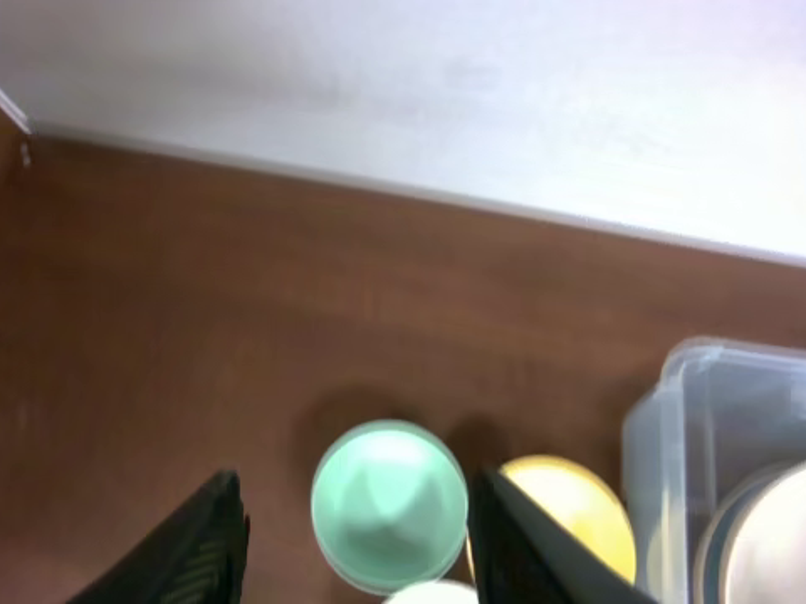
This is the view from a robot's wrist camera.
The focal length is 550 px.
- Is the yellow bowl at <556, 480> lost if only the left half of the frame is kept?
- Yes.
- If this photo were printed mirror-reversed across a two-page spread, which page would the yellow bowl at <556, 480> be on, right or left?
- Left.
